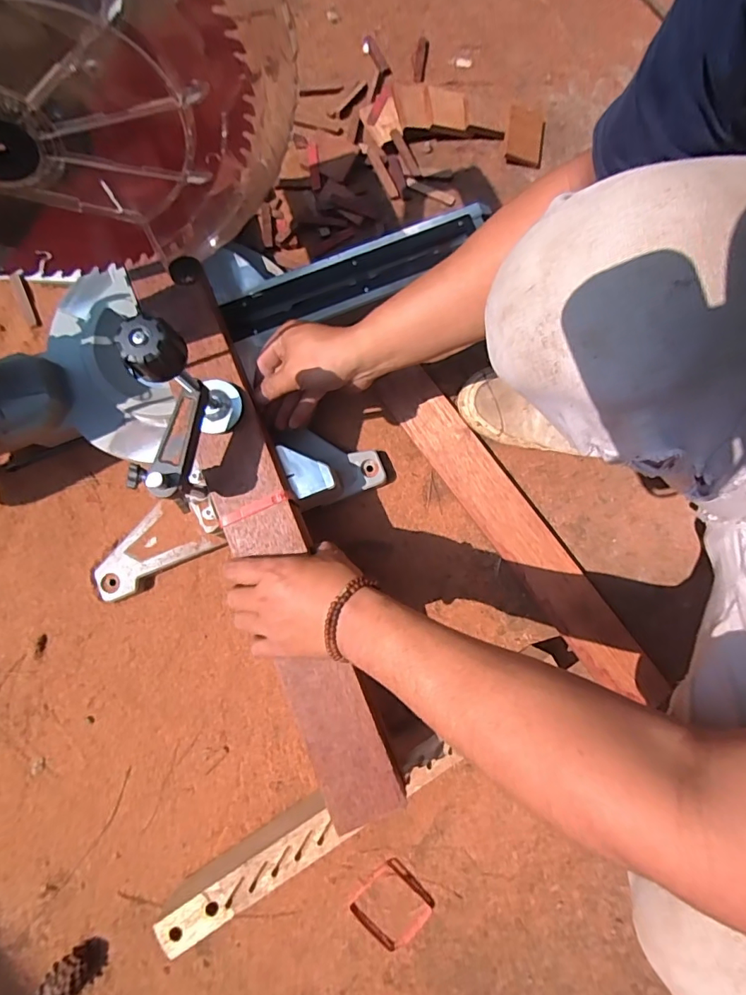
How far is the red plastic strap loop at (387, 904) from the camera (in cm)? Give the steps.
Edge pixels: (367, 878), (420, 931)
Real span ≈ 8.2 cm
Span in pixels = √((420 − 367)² + (931 − 878)²) = 75 px
Focal length ≈ 480 px
Distance = focal length × real span ÷ span in pixels = 480 × 8.2 ÷ 75 = 52.5 cm
